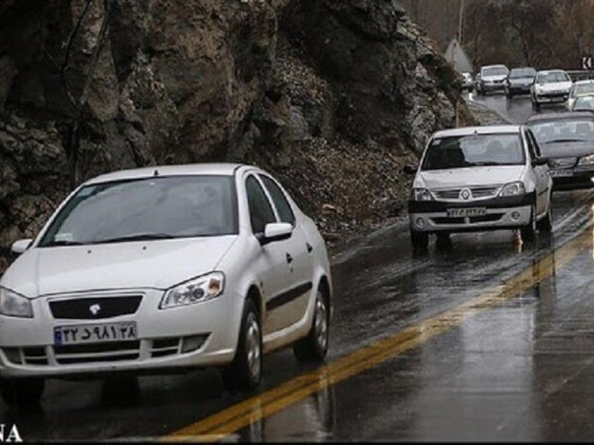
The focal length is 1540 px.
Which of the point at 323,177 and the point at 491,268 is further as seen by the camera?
the point at 323,177

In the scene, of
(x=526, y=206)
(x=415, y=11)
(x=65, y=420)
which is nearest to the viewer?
(x=65, y=420)

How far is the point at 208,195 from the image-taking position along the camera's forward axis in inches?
440

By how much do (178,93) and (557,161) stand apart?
8618 mm

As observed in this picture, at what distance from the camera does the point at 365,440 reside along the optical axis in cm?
812

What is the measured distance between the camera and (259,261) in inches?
415

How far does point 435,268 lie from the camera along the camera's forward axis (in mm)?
19387

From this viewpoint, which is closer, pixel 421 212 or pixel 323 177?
pixel 421 212

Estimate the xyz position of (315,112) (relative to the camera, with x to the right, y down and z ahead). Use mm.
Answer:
(393, -2377, 33312)

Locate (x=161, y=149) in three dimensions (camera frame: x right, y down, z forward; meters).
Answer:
(-1.94, -1.04, 22.14)

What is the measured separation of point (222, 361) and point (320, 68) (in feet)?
85.4

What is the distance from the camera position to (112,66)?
20.3m

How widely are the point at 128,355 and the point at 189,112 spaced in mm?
13966

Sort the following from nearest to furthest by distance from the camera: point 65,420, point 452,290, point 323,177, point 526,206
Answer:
point 65,420, point 452,290, point 526,206, point 323,177

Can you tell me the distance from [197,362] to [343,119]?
25.7 m

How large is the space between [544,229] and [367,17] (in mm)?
13278

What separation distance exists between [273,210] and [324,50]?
950 inches

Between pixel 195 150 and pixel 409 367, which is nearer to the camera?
pixel 409 367

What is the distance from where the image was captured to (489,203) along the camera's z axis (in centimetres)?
2137

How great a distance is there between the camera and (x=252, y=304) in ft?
33.7

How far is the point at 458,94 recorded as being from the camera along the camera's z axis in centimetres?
4596

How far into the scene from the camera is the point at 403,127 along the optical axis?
121 feet

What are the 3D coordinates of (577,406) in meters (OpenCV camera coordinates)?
(1.74, 1.14, 9.54)
